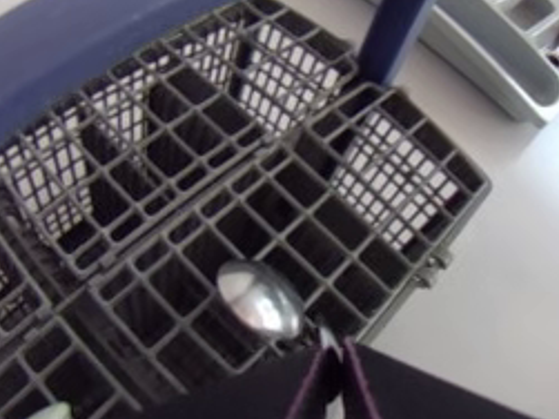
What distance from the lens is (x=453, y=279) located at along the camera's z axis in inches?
12.57

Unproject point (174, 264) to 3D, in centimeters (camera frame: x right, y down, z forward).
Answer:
(-3.3, 1.7, 15.7)

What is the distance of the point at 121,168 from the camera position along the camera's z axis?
173 millimetres

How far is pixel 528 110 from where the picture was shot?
0.387m

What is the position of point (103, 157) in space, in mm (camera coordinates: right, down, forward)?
(-66, -20, 181)

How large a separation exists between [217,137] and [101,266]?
65 mm

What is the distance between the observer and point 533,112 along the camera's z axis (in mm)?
384

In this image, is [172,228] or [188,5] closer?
[188,5]

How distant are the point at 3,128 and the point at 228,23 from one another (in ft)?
0.558

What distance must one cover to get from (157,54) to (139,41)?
5.26 inches

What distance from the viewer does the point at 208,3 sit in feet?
0.283

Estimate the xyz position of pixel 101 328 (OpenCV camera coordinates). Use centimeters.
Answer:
(-5.3, 3.4, 14.0)

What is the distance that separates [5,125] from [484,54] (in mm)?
409

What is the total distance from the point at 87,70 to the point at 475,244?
31.7 centimetres

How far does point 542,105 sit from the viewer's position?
42.9cm

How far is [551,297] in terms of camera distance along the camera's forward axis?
328 millimetres

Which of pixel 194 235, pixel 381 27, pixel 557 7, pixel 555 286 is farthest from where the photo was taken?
pixel 557 7

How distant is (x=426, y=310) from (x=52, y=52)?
27.9cm

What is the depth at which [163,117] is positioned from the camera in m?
0.201

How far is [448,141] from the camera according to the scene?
0.679 ft

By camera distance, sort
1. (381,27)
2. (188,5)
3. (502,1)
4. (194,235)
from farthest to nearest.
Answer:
(502,1)
(381,27)
(194,235)
(188,5)

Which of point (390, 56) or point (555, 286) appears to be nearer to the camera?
point (390, 56)
